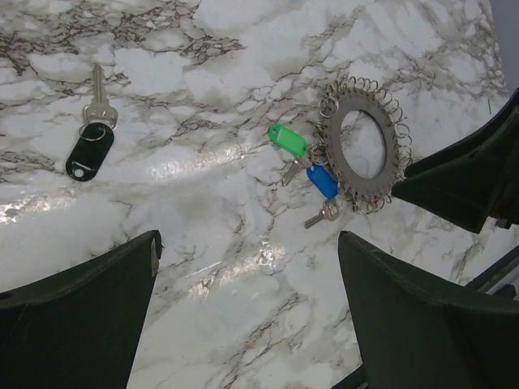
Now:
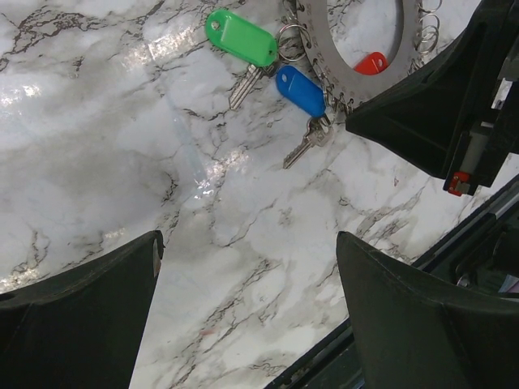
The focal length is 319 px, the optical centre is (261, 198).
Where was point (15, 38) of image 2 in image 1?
[178, 129]
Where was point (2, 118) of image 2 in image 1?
[161, 168]
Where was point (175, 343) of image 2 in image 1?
[226, 349]
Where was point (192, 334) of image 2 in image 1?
[239, 344]
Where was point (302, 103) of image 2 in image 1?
[324, 183]
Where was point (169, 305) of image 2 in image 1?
[227, 314]
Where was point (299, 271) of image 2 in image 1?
[320, 310]
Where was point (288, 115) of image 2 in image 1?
[315, 190]
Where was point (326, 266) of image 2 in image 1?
[340, 310]
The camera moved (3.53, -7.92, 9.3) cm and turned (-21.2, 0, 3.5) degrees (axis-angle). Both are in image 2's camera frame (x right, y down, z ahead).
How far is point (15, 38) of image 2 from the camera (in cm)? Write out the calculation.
Same point in image 1: (178, 129)
Lens distortion: small
Without the rotation = (178, 129) rotated by (21.2, 0, -3.5) degrees = (155, -6)
Disparity in x = 155 - 15 = 140 px
Pixels from centre = 155 - 261 = -106 px
Depth = (focal length * move right - pixels from centre * move ahead) / disparity = (319 * 3.53 - (-106) * 9.3) / 140 = (1126.07 - (-985.8)) / 140 = 2111.87 / 140 = 15.1 cm
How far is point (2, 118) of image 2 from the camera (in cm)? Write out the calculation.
Same point in image 1: (161, 168)
Lens distortion: small
Without the rotation = (161, 168) rotated by (21.2, 0, -3.5) degrees = (144, 46)
Disparity in x = 144 - 2 = 142 px
Pixels from centre = 144 - 261 = -117 px
Depth = (focal length * move right - pixels from centre * move ahead) / disparity = (319 * 3.53 - (-117) * 9.3) / 142 = (1126.07 - (-1088.1)) / 142 = 2214.17 / 142 = 15.6 cm
